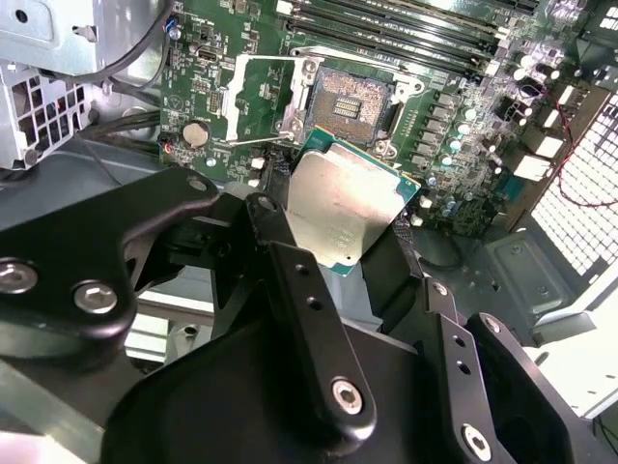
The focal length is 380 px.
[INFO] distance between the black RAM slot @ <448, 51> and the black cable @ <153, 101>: 232 mm
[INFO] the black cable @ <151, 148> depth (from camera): 337 mm
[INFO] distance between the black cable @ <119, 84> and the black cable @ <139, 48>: 89 mm
